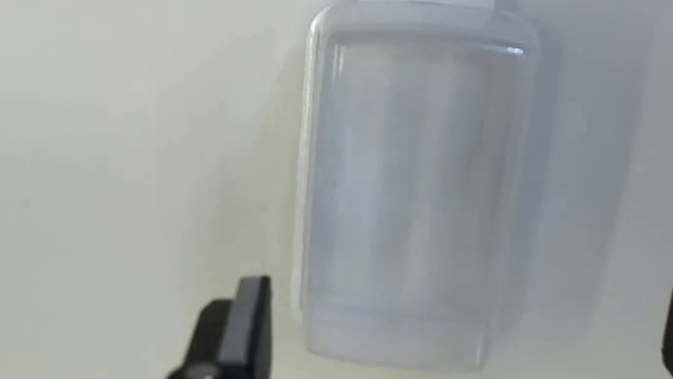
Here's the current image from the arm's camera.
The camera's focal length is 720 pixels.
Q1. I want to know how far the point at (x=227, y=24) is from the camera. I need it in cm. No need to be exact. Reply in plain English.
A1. From where the picture was taken, the point at (x=227, y=24) is about 34 cm away.

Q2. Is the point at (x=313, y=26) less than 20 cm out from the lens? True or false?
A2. false

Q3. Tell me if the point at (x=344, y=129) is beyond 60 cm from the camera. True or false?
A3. false

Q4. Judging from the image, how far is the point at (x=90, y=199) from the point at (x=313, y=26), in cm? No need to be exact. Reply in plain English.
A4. A string stretched from the point at (x=90, y=199) to the point at (x=313, y=26) would measure 15 cm.

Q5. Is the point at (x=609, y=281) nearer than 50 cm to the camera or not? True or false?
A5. true

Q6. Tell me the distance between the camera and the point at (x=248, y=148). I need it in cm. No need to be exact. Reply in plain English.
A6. The point at (x=248, y=148) has a depth from the camera of 36 cm.

